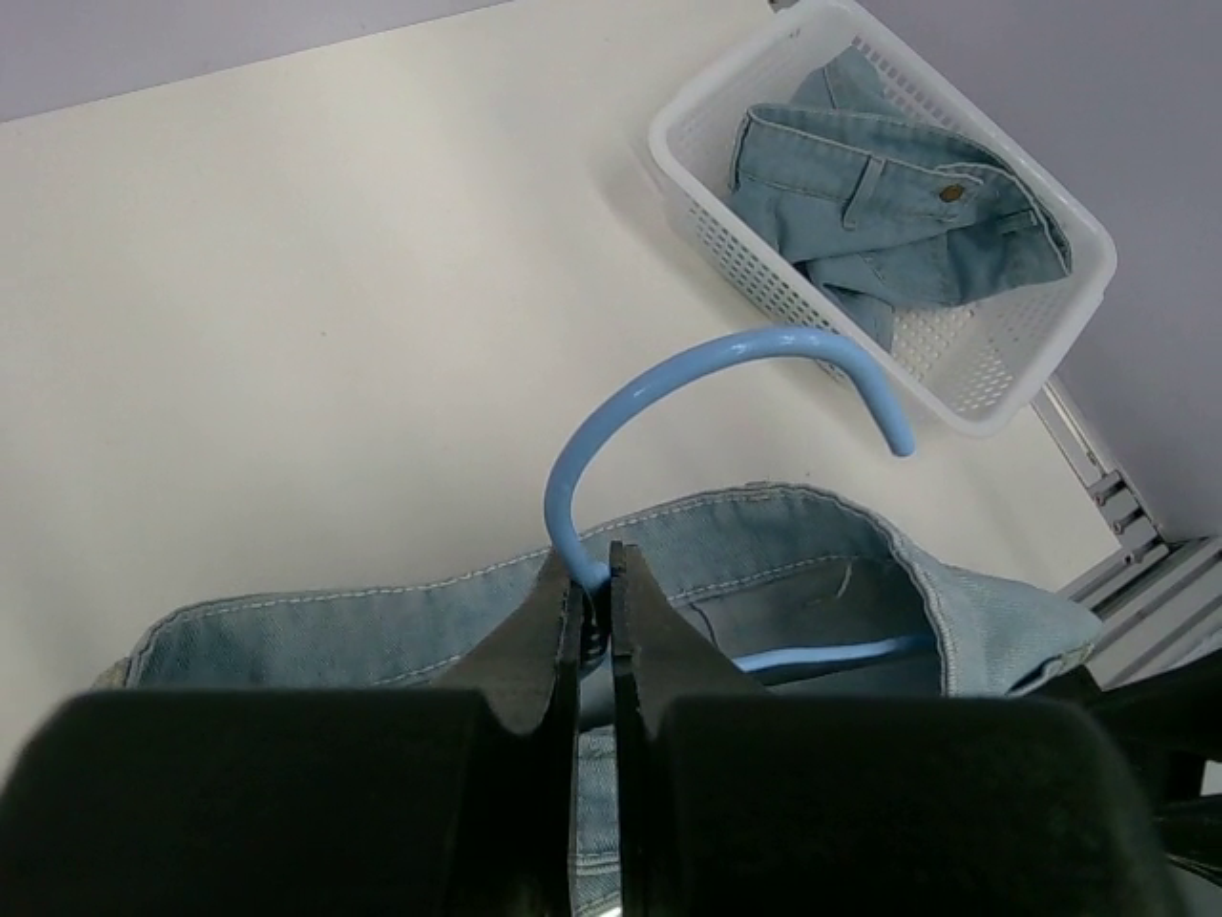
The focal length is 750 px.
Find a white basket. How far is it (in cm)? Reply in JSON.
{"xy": [974, 362], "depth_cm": 64.1}
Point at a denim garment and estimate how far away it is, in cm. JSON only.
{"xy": [888, 209], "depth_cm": 59.0}
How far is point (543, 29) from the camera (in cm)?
68.7
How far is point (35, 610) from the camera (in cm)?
47.0
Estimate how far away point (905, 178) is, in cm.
57.3
